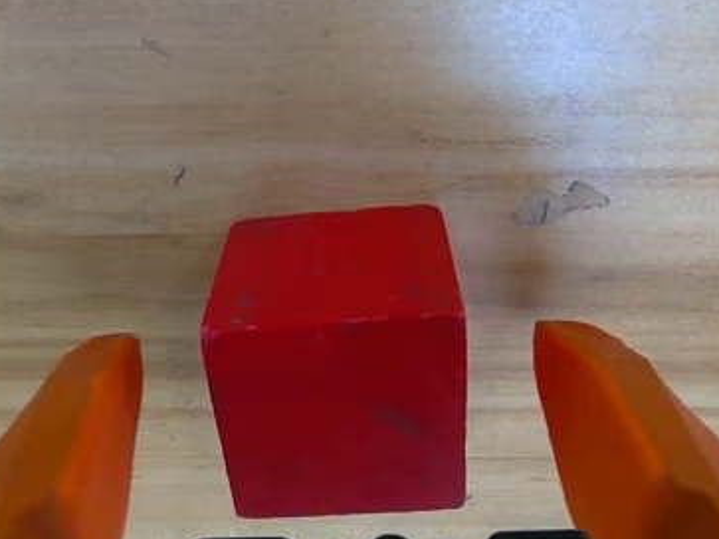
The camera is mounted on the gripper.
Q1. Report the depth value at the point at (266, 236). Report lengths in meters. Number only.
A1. 0.139

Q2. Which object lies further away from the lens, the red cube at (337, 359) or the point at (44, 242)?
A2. point at (44, 242)

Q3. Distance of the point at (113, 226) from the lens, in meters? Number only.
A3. 0.151

